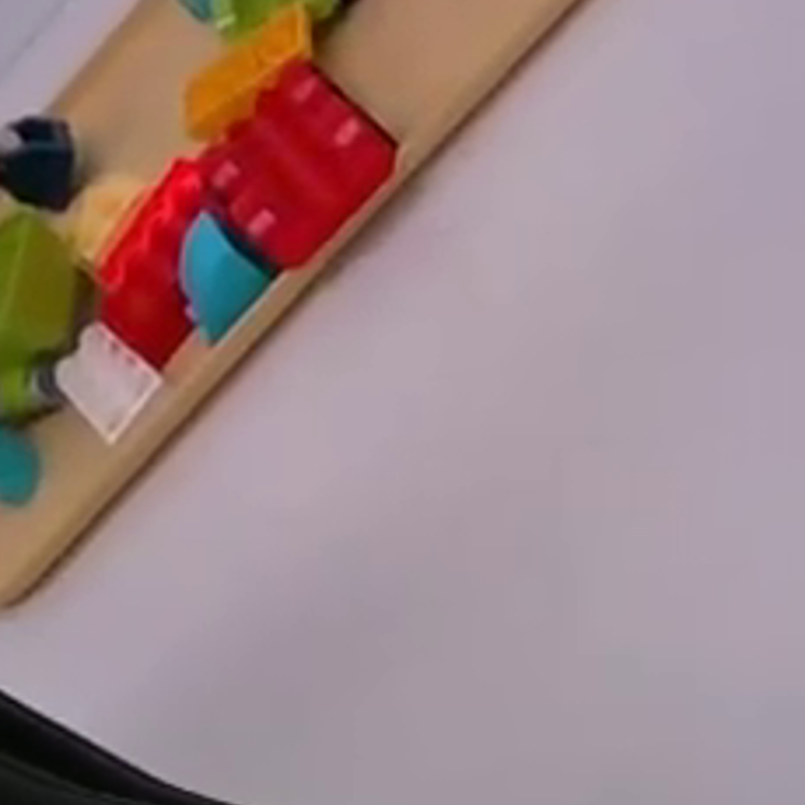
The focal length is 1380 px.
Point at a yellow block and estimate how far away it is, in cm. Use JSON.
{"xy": [218, 96], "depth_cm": 54.9}
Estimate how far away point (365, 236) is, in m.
0.490
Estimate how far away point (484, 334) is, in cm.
42.8
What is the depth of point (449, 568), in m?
0.392
